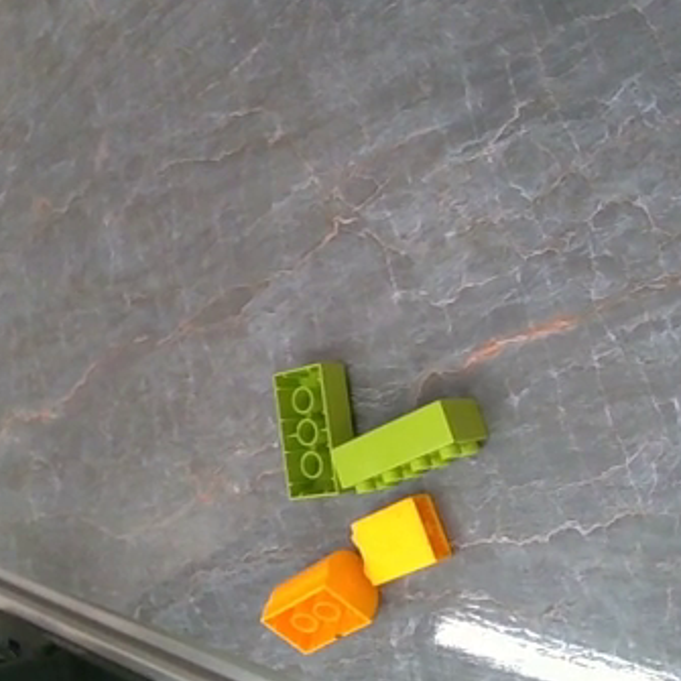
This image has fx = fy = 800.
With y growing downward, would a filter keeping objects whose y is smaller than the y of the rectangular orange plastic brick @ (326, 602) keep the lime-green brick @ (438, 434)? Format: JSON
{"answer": "yes"}
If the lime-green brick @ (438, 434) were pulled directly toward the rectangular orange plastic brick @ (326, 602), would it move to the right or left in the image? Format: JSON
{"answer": "left"}
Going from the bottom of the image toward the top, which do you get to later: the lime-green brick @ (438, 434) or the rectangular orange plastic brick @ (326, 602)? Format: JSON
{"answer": "the lime-green brick"}
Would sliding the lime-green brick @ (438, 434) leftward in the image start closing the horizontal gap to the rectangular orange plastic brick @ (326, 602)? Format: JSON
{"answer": "yes"}
